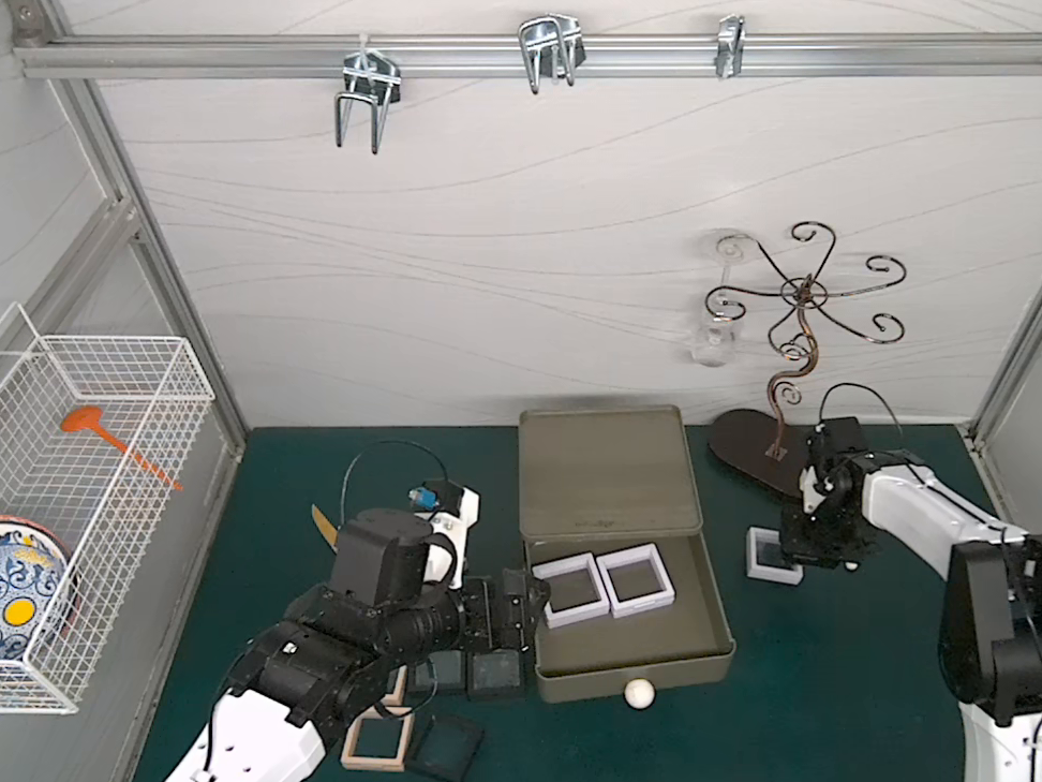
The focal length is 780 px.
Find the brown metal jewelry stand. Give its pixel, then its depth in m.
(771, 451), 1.187 m
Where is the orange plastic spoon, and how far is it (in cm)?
(85, 418), 79.9 cm
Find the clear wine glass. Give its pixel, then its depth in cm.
(727, 250), 97.4 cm
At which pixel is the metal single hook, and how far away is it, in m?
(728, 60), 0.792 m
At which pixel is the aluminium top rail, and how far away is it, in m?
(34, 56), 0.786 m
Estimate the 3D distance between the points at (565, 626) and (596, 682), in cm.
9.0
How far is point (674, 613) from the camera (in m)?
0.86
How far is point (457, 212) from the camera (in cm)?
98.5
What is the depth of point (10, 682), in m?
0.56
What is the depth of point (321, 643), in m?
0.54
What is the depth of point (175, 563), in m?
1.10
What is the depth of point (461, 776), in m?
0.88
